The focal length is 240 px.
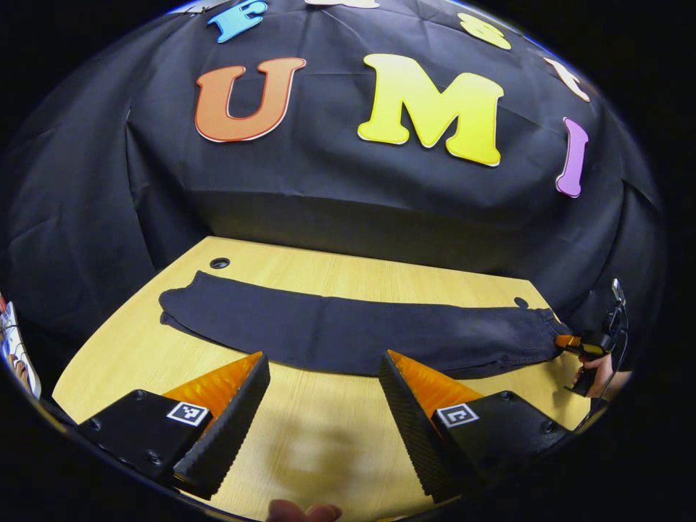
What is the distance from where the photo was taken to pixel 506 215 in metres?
0.49

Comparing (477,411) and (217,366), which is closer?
(477,411)

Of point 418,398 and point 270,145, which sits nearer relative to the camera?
point 418,398

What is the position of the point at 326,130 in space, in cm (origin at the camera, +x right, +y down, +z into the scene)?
(-4.2, -33.2, 44.5)

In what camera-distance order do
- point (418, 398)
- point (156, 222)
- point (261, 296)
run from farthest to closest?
point (156, 222), point (261, 296), point (418, 398)

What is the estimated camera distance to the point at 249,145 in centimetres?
47.1

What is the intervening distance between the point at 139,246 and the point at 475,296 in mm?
1033

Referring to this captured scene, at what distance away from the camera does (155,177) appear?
49.5 centimetres

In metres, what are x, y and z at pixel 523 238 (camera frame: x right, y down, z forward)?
(0.509, -0.075, 0.531)

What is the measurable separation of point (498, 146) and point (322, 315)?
58.5 centimetres

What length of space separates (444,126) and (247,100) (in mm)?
479

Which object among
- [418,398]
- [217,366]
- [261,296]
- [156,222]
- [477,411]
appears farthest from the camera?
[156,222]

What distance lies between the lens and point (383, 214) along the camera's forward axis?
539mm

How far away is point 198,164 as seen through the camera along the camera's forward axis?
19.34 inches

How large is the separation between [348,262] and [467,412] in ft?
1.86

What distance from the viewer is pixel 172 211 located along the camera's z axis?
58.6 cm

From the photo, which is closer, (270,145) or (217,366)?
(217,366)

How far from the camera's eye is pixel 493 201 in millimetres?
474

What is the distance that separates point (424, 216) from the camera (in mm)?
526

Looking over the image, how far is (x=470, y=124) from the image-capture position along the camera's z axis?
38.3 centimetres

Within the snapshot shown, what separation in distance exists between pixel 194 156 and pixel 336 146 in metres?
0.40

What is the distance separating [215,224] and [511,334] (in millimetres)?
848

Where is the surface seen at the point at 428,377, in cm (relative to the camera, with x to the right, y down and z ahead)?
(4.6, 7.3, 10.9)
